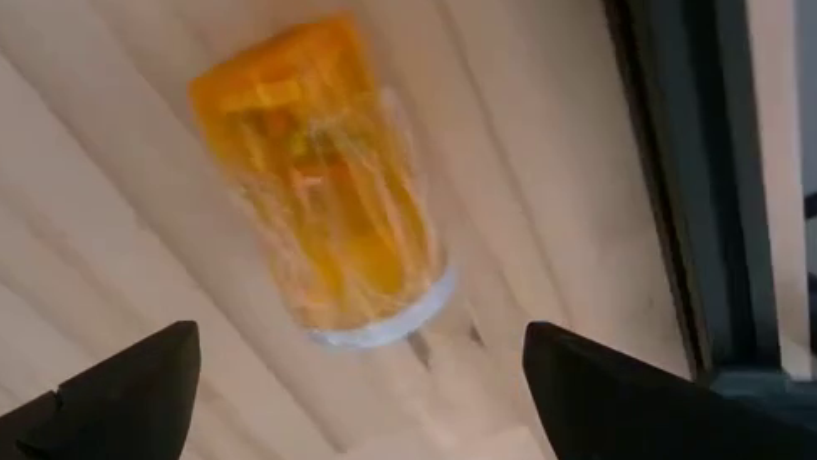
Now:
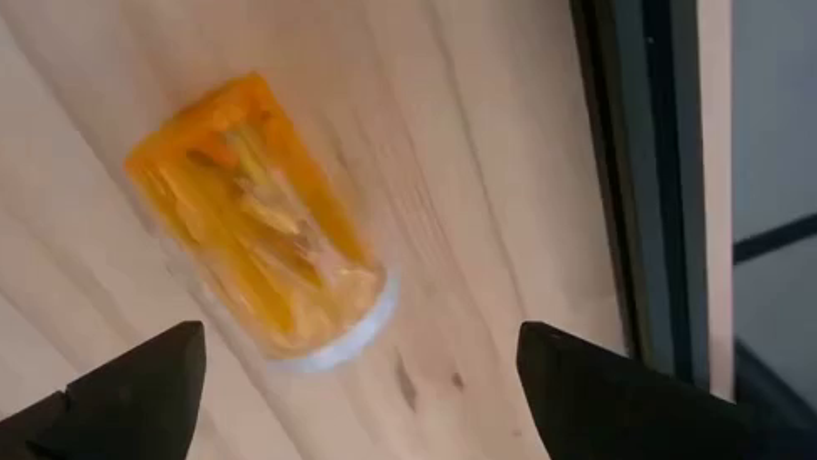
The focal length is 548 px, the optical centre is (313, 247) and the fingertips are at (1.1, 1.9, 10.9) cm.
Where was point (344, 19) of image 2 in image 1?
out of view
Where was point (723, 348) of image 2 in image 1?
[794, 291]
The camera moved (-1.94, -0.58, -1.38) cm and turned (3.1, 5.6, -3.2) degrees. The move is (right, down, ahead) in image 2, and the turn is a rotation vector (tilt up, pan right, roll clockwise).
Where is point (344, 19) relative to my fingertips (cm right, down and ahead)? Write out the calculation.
In image 1: out of view, so can't triangulate
Depth by eye: about 13.9 cm
Right of the camera = (x - centre x) * depth / focal length = (344 - 313) * 13.9 / 548 = 0.8 cm
Down from the camera = (y - centre y) * depth / focal length = (19 - 247) * 13.9 / 548 = -5.8 cm
From the fingertips = (right, down, depth) - fingertips = (0.8, -5.8, 13.9) - (1.1, 1.9, 10.9) = (-0.3, -7.7, 3.0) cm
Would the fingertips close on that exact spot? no
